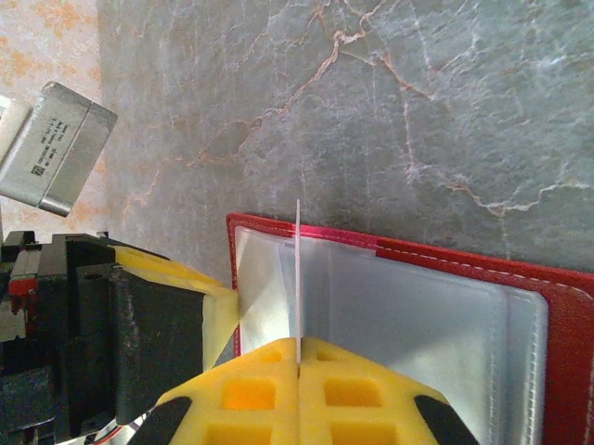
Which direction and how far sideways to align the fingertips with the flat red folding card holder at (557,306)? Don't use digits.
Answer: Five centimetres right
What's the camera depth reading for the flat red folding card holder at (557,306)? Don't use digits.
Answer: Seven centimetres
